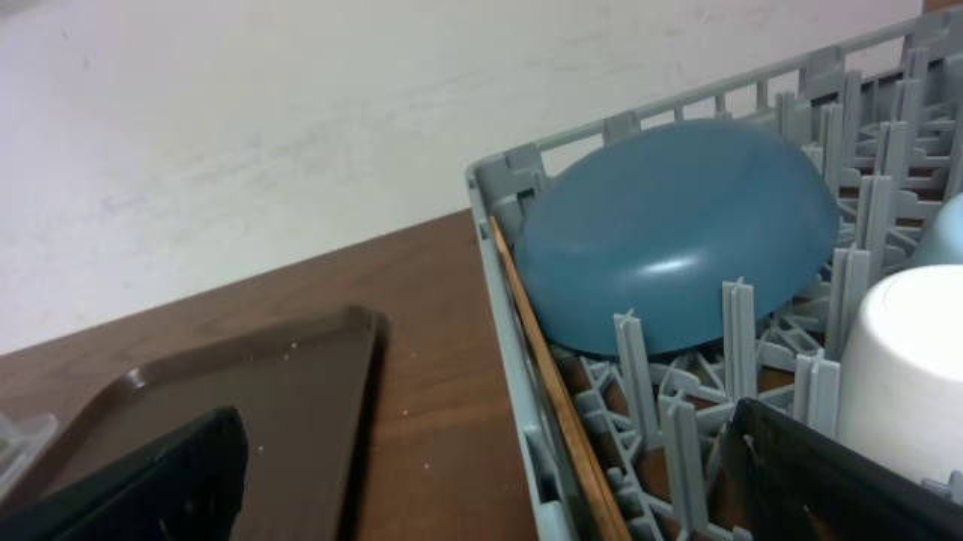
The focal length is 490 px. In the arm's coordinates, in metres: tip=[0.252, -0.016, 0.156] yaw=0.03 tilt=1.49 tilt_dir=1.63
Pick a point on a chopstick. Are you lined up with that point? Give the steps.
Chopstick: at (596, 495)
Where the gripper would land if it went straight down: below the picture
Gap right in the picture ~ 0.016 m
Gap up in the picture ~ 0.054 m
Picture right, in the arm's axes = (cos(yaw), sin(yaw)) = (cos(0.03), sin(0.03)) = (1.000, 0.030)
Picture up, in the arm's axes = (-sin(yaw), cos(yaw)) = (-0.030, 1.000)
Move = gap right * picture right + gap up * picture up = 0.016 * (1.000, 0.030) + 0.054 * (-0.030, 1.000) = (0.014, 0.054) m
Target = tip + move = (0.252, -0.016) + (0.014, 0.054) = (0.266, 0.038) m
Length of the move = sqrt(0.014**2 + 0.054**2) = 0.056 m
Lined up (within 0.02 m)? 0.056 >= 0.02, so no
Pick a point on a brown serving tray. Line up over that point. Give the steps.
Brown serving tray: at (289, 373)
Where the gripper would land if it went straight down: below the picture
Gap right in the picture ~ -0.226 m
Gap up in the picture ~ 0.260 m
Picture right, in the arm's axes = (cos(yaw), sin(yaw)) = (cos(0.03), sin(0.03)) = (1.000, 0.030)
Picture up, in the arm's axes = (-sin(yaw), cos(yaw)) = (-0.030, 1.000)
Move = gap right * picture right + gap up * picture up = -0.226 * (1.000, 0.030) + 0.260 * (-0.030, 1.000) = (-0.234, 0.253) m
Target = tip + move = (0.252, -0.016) + (-0.234, 0.253) = (0.018, 0.237) m
Length of the move = sqrt((-0.234)**2 + 0.253**2) = 0.345 m
Lined up to begin with (within 0.02 m)? 0.345 >= 0.02, so no
